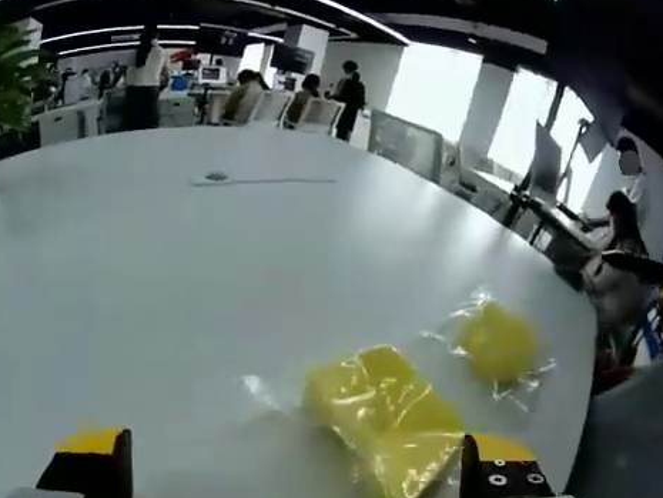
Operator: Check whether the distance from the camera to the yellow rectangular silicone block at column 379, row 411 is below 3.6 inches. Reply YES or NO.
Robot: NO.
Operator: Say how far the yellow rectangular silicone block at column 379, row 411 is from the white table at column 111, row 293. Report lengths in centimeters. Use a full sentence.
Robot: As the crow flies, the yellow rectangular silicone block at column 379, row 411 to the white table at column 111, row 293 is 21.4 centimeters.
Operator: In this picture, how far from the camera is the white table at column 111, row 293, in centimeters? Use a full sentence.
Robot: The white table at column 111, row 293 is at a depth of 19.2 centimeters.
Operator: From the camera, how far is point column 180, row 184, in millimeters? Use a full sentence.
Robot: The range from the camera to point column 180, row 184 is 393 millimeters.
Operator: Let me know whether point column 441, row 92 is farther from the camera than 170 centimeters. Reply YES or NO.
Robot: YES.
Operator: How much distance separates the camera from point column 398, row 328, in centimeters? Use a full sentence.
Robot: The depth of point column 398, row 328 is 25.4 centimeters.
